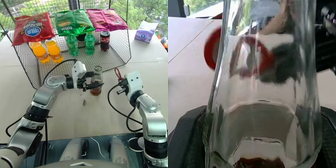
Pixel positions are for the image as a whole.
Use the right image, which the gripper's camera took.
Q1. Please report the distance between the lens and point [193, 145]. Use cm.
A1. Approximately 6.7 centimetres.

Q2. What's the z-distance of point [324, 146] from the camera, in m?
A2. Maybe 0.073 metres.

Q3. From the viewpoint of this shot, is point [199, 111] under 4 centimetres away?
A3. no

